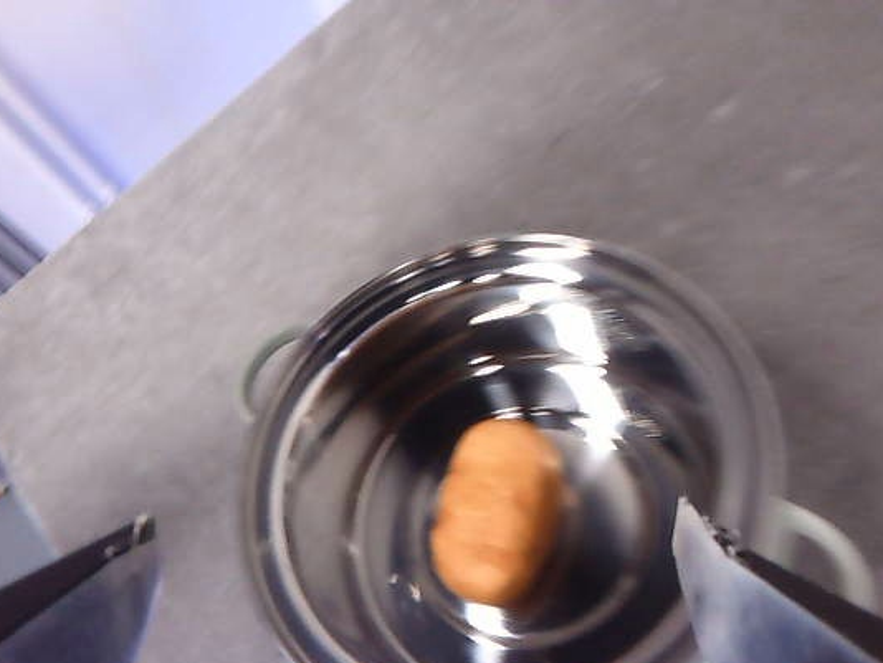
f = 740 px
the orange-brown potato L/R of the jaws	right
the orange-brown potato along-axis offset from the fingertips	18.6 centimetres
